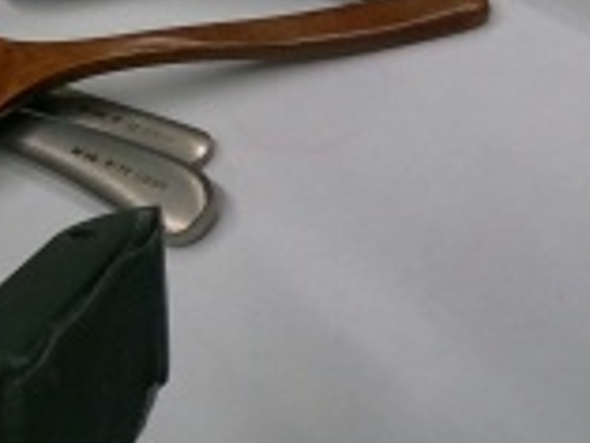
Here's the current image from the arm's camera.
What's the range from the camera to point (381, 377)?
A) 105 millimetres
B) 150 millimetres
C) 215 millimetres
B)
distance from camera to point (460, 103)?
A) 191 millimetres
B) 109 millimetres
A)
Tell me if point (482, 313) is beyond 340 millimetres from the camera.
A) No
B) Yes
A)
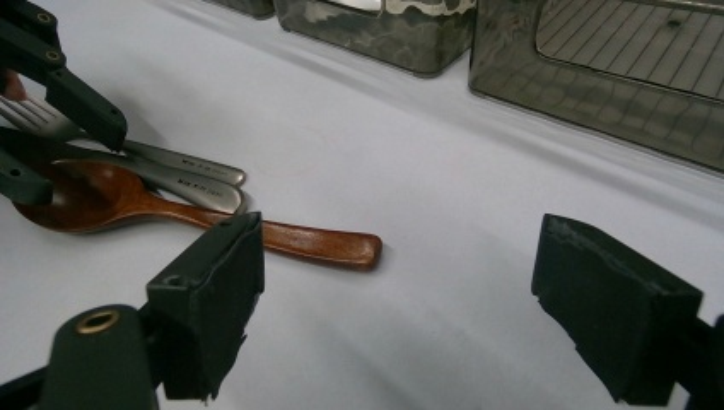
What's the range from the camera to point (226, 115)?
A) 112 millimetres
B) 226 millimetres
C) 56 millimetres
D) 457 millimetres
B)
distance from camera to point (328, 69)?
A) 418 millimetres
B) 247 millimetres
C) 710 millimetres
B)
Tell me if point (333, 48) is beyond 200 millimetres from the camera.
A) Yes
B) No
A)
